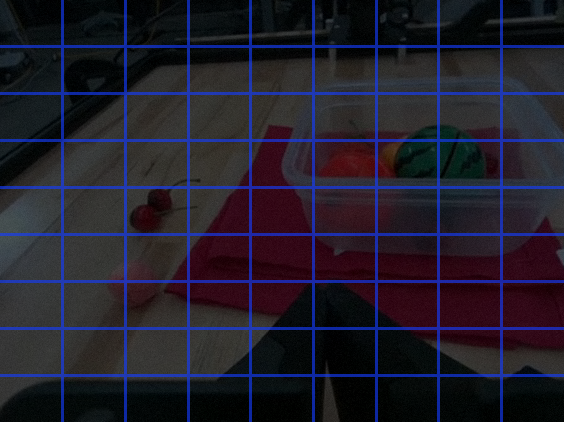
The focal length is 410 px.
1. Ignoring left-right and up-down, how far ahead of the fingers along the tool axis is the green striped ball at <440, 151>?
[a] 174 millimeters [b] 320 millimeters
[a]
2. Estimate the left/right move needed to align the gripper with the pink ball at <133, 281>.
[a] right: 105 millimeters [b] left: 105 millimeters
[b]
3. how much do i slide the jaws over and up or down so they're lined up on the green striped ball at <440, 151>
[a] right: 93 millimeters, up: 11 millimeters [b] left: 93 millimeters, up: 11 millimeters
[a]
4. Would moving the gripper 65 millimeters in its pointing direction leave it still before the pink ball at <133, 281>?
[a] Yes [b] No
[a]
